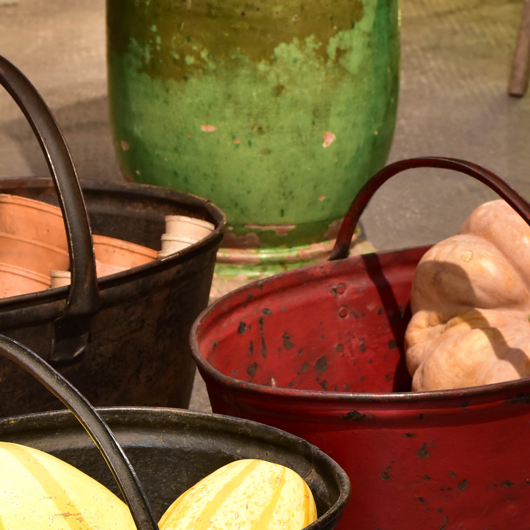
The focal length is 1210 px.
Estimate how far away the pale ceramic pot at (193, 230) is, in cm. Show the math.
Opposite edges: (164, 218), (215, 228)
Physical span ~ 8.1 cm
Span in the image = sqrt((215 - 164)**2 + (228 - 218)**2) = 52 px
Distance from the camera = focal length * physical span / span in the image = 1210 * 8.1 / 52 = 188.5 cm
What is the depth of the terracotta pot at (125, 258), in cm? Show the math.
Opposite edges: (93, 252), (158, 252)
Physical span ~ 10.1 cm
Span in the image = 158 - 93 = 65 px
Distance from the camera = focal length * physical span / span in the image = 1210 * 10.1 / 65 = 188.0 cm
